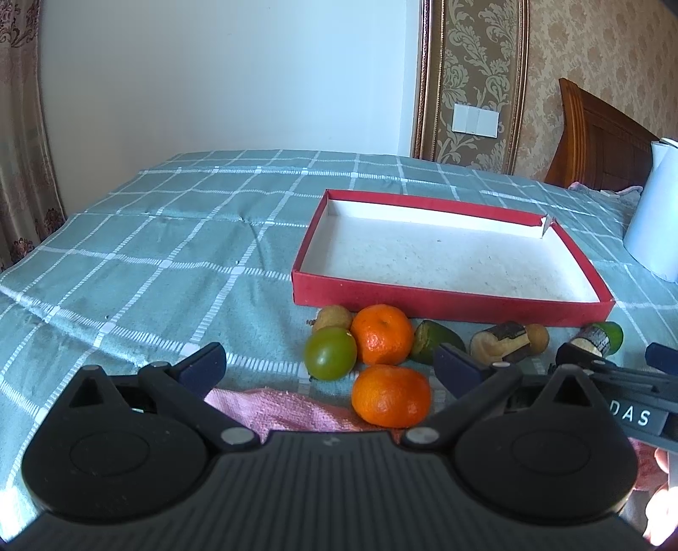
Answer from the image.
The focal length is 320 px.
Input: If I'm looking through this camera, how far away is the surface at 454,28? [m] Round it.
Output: 0.67 m
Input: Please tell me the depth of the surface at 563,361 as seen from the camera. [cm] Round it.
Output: 15 cm
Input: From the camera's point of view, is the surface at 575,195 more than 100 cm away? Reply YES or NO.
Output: NO
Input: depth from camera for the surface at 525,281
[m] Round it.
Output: 0.30 m
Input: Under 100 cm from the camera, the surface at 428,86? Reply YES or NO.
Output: YES
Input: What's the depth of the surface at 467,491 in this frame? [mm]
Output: 42 mm
